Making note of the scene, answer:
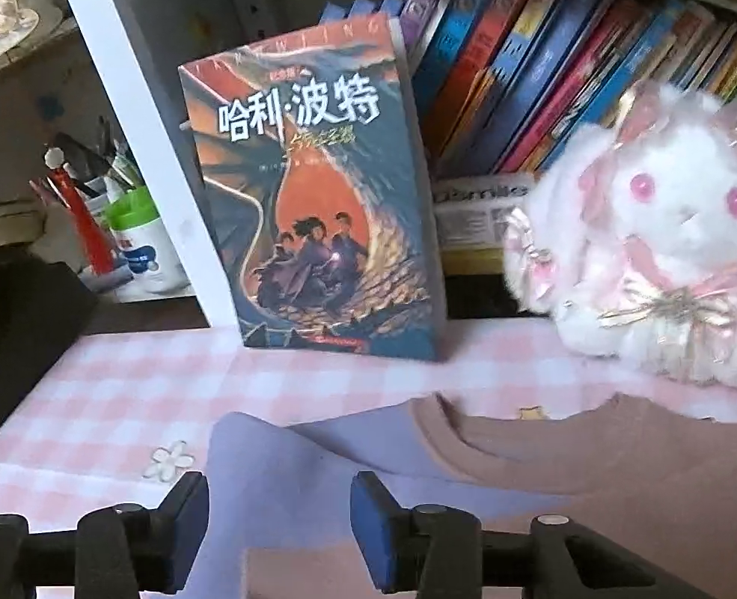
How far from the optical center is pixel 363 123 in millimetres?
334

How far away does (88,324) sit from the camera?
55.1cm

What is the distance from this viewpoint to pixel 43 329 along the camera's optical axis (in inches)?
19.44

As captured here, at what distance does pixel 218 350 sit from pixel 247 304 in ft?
0.189

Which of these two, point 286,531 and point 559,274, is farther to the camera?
point 559,274

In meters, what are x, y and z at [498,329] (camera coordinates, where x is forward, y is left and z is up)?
(0.404, -0.096, -0.021)

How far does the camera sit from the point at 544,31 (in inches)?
14.69

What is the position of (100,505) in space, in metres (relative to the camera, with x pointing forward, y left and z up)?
(0.327, 0.179, -0.139)

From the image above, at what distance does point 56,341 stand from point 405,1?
459mm

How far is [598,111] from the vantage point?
39.0 cm

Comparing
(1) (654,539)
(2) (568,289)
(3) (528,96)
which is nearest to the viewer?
(1) (654,539)

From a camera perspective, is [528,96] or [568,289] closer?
[568,289]

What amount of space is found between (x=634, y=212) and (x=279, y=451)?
9.67 inches

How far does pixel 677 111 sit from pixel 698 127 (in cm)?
1.5

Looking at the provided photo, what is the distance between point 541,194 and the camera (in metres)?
0.363

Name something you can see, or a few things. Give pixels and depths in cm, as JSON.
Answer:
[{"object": "white plush rabbit", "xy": [684, 242], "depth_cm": 28.3}, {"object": "paperback book", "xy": [316, 204], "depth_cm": 37.0}]

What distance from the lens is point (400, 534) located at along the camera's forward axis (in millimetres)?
89

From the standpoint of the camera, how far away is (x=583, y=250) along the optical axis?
1.093 ft
